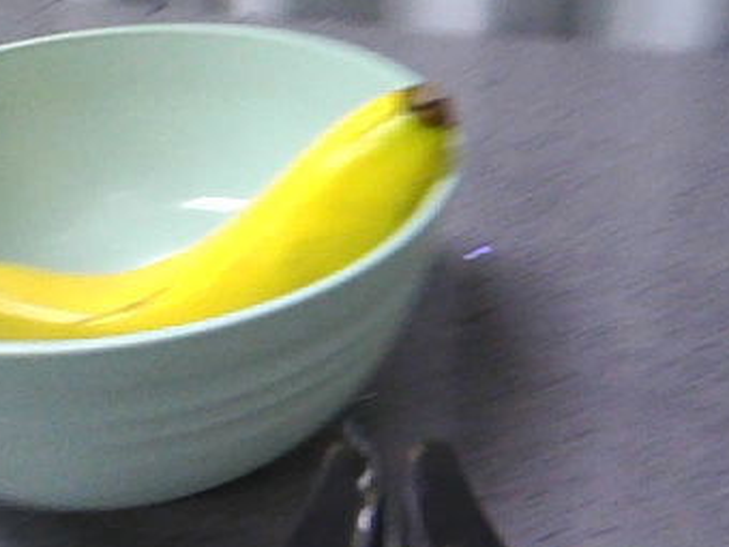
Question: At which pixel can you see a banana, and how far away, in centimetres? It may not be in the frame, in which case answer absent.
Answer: (209,256), 30.9 cm

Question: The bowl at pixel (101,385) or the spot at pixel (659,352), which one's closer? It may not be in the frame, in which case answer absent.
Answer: the bowl at pixel (101,385)

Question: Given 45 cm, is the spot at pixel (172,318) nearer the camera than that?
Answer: yep

